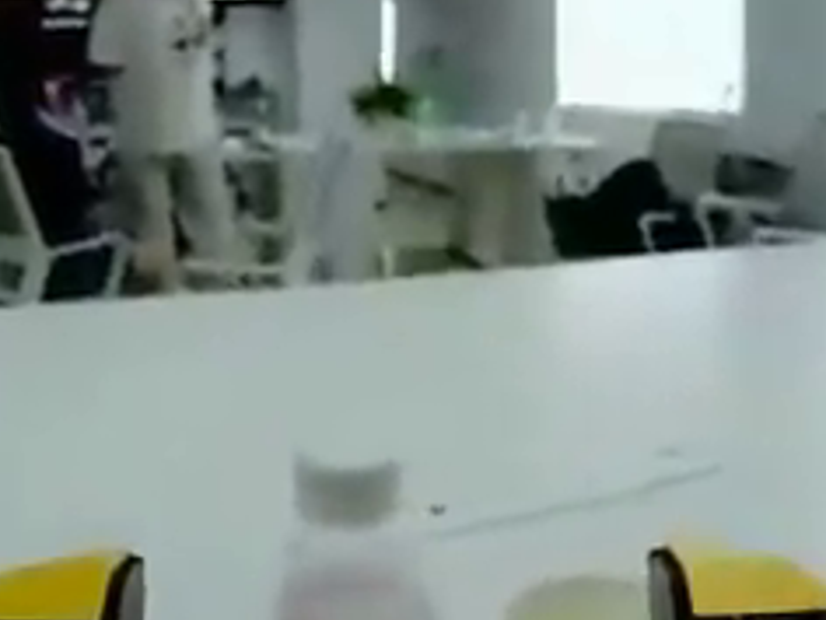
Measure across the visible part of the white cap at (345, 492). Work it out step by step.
True size ≈ 2.8 cm
Opposite edges: (295, 492), (397, 492)
Size in the image = 397 - 295 = 102 px
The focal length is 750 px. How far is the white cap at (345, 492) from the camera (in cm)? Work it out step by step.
Depth = focal length * true size / size in the image = 750 * 2.8 / 102 = 20.6 cm
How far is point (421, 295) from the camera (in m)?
0.989
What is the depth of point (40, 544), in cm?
42.0
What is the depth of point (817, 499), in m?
0.445
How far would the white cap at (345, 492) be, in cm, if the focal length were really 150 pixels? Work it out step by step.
Depth = focal length * true size / size in the image = 150 * 2.8 / 102 = 4.1 cm
